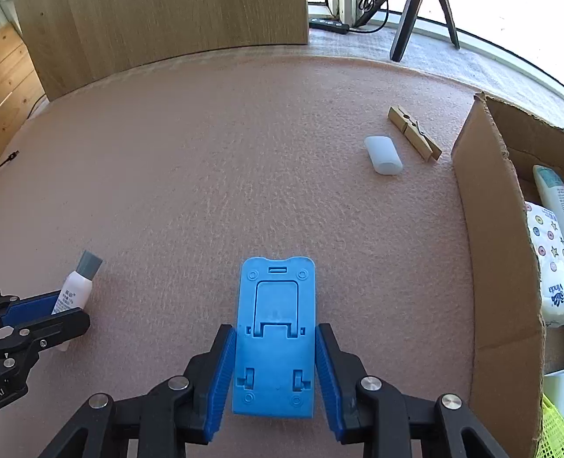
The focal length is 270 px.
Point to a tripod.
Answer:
(415, 3)

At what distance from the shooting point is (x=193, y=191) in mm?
189

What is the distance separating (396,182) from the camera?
17.7cm

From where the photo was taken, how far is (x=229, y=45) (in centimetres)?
31.6

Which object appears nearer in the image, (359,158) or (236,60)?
(359,158)

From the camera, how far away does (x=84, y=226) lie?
0.617 ft

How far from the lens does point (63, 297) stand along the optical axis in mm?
129

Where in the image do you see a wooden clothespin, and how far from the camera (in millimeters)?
(414, 132), 186 millimeters

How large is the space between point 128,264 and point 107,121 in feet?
0.714

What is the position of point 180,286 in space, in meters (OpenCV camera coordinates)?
(-0.061, 0.034, 0.154)

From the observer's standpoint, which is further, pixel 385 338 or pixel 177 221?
pixel 177 221

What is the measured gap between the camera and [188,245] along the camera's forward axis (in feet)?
0.549

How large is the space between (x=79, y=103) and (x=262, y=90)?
33.2 cm

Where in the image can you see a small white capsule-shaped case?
(383, 154)

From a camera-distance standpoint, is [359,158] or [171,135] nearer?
[359,158]

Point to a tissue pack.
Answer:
(550, 273)

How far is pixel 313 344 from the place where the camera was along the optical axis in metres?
0.112

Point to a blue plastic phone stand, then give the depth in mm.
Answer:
(275, 335), 115 mm

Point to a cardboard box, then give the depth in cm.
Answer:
(498, 265), 10.8 cm

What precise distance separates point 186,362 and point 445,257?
0.545 ft

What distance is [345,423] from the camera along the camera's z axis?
60 mm

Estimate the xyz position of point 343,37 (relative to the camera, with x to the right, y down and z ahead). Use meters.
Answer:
(0.088, -0.279, 0.315)

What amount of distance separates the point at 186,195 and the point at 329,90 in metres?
0.166
